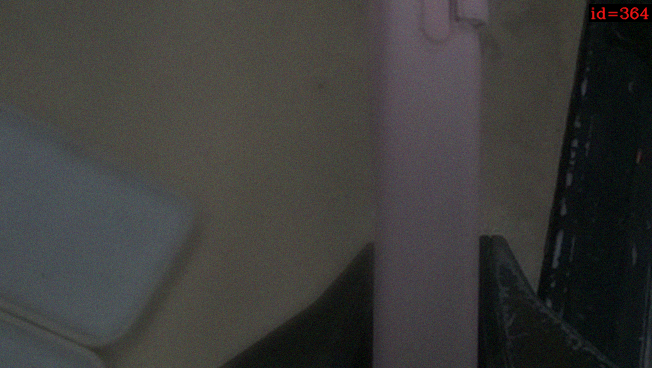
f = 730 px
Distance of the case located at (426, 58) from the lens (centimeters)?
8.0 cm

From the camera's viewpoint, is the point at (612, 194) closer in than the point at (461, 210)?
No

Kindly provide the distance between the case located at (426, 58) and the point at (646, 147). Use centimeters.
39.6 cm

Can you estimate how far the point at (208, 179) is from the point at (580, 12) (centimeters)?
27.4 cm

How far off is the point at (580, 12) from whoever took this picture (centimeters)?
47.1 cm

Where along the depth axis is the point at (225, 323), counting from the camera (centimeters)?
34.5 cm

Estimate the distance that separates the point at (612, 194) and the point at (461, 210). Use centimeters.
36.5 cm

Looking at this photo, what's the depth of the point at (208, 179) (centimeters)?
37.0 cm

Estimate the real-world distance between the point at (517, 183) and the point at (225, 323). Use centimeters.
17.5 cm

